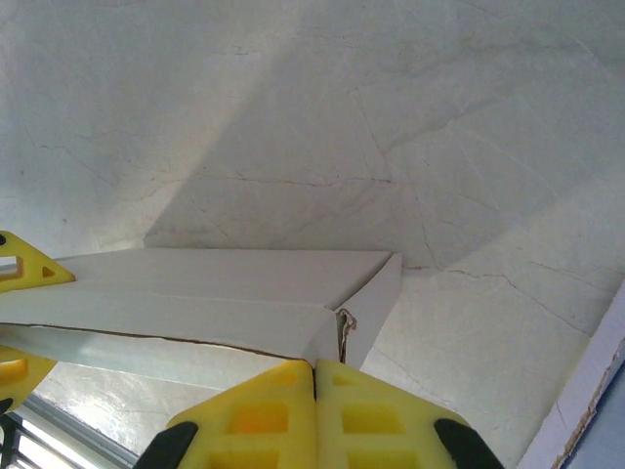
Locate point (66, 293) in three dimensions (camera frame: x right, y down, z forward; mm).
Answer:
(-96, 23, 152)

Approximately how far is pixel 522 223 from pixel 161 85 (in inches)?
9.85

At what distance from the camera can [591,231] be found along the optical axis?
196 mm

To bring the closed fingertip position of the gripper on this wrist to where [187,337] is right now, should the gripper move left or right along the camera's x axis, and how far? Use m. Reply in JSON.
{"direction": "left", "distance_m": 0.034}

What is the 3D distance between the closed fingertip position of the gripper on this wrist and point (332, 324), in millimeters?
22

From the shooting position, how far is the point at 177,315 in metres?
0.120

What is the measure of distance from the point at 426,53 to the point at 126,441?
37.4 centimetres

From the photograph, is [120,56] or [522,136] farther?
[120,56]

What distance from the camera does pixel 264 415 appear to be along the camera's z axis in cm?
7.2

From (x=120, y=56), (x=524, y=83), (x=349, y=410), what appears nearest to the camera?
(x=349, y=410)

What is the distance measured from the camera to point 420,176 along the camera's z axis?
221mm

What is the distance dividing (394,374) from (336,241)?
3.59 inches

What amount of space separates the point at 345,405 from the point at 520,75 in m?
0.200

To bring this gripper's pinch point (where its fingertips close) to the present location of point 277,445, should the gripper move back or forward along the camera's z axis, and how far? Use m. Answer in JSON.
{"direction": "back", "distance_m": 0.034}

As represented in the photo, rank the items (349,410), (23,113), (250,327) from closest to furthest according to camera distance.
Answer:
(349,410), (250,327), (23,113)

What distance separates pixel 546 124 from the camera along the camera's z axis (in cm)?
19.7

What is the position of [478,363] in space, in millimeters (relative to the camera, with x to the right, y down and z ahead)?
(99, 75, 223)

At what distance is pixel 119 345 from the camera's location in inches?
4.58

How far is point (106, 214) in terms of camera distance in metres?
0.303

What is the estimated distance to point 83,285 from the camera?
161 millimetres

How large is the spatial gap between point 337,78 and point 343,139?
0.118 feet

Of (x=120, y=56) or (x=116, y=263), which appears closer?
(x=116, y=263)

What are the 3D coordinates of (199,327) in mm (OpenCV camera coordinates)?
(-31, 26, 110)

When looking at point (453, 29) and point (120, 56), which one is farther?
point (120, 56)

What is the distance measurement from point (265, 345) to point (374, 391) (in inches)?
1.32

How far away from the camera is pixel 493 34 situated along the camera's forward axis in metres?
0.199

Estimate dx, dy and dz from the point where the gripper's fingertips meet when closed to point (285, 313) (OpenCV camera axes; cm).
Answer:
(-0.8, -1.2, 2.1)
